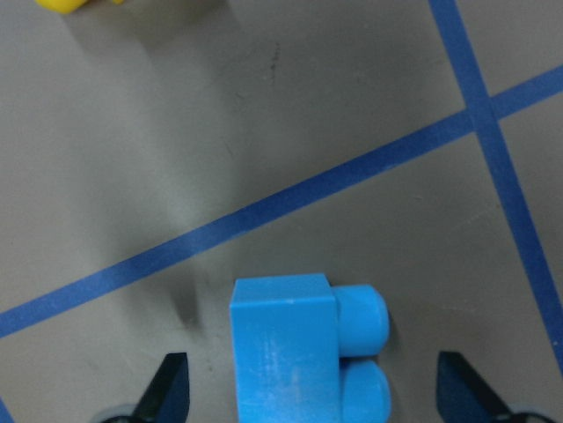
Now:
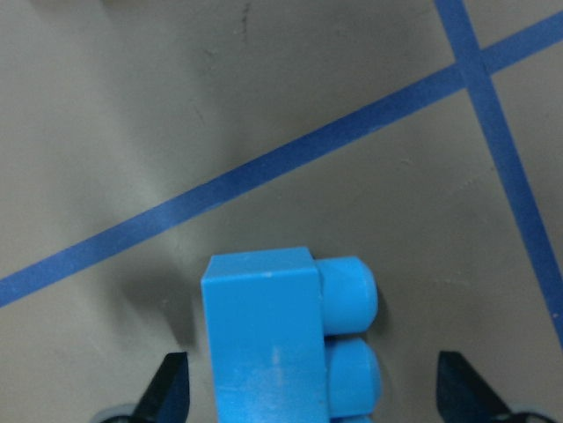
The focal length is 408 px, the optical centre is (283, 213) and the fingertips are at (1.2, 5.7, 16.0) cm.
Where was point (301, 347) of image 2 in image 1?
[318, 367]
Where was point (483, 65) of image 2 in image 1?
[491, 111]
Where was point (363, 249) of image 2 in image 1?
[376, 278]
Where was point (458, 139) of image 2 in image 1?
[467, 178]
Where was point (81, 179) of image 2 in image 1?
[120, 206]
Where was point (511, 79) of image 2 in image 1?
[517, 125]
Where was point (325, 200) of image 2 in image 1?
[343, 231]
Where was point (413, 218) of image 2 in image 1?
[423, 249]
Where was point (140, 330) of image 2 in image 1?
[167, 345]
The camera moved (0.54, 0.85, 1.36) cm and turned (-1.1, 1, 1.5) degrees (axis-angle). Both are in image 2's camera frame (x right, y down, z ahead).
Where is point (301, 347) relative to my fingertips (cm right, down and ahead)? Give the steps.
In image 1: (318, 367)
Lens distortion: small
Without the rotation = (318, 367) rotated by (1.1, -1, -1.5) degrees = (314, 357)
Parallax in x = 314 - 301 = 13 px
Pixels from centre = 314 - 283 = 31 px
Depth = (focal length * move right - pixels from centre * move ahead) / parallax = (408 * 0.54 - 31 * 1.36) / 13 = (220.32 - 42.16) / 13 = 178.16 / 13 = 13.7 cm
Right of the camera = (x - centre x) * depth / focal length = (301 - 283) * 13.7 / 408 = 0.6 cm
Down from the camera = (y - centre y) * depth / focal length = (347 - 213) * 13.7 / 408 = 4.5 cm
From the fingertips = (right, down, depth) - fingertips = (0.6, 4.5, 13.7) - (1.2, 5.7, 16.0) = (-0.6, -1.2, -2.3) cm
Between the fingers? maybe
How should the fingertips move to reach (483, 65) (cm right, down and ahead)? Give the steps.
In image 1: (491, 111)
Lens distortion: small
Without the rotation = (491, 111) rotated by (1.1, -1, -1.5) degrees = (480, 98)
Parallax in y = 98 - 65 = 33 px
Pixels from centre = 98 - 213 = -115 px
Depth = (focal length * move down - pixels from centre * move ahead) / parallax = (408 * 0.85 - (-115) * 1.36) / 33 = (346.8 - (-156.4)) / 33 = 503.2 / 33 = 15.2 cm
Right of the camera = (x - centre x) * depth / focal length = (483 - 283) * 15.2 / 408 = 7.5 cm
Down from the camera = (y - centre y) * depth / focal length = (65 - 213) * 15.2 / 408 = -5.5 cm
From the fingertips = (right, down, depth) - fingertips = (7.5, -5.5, 15.2) - (1.2, 5.7, 16.0) = (6.3, -11.2, -0.8) cm
Between the fingers? no
